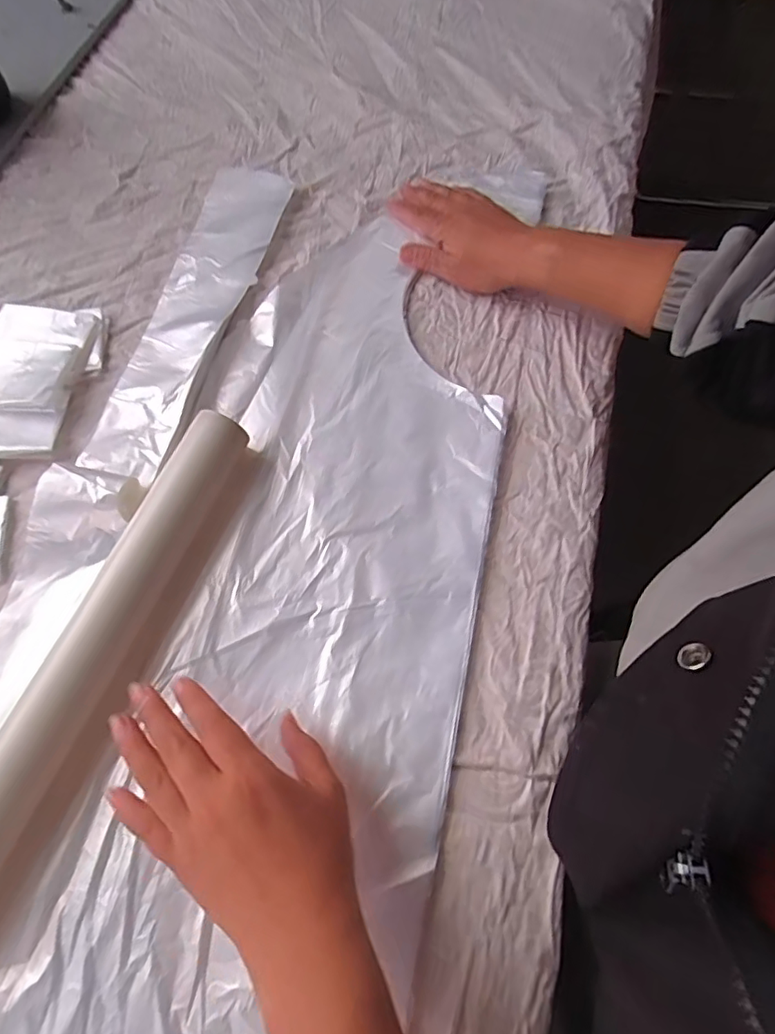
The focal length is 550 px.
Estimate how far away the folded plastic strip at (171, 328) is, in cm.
46.1
